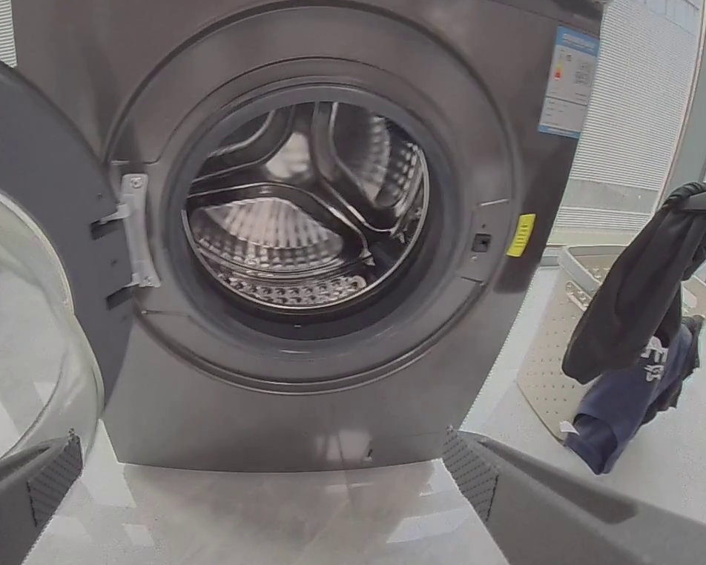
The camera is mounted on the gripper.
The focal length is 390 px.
Question: Calculate the distance from the spot at (37, 44) to the spot at (320, 521). Answer in millimetres. No need to be exact.
Answer: Roughly 741 millimeters in a straight line.

Question: Determine whether the spot at (509, 226) or the spot at (37, 44) is closer to the camera.
Answer: It's the spot at (37, 44).

Question: In this image, is the spot at (320, 521) over 400 millimeters away from the camera?
Answer: yes

Question: Next, the distance between the spot at (265, 24) and the spot at (348, 428). Answer in millimetres. No need to be exact.
Answer: Estimated: 549 millimeters.

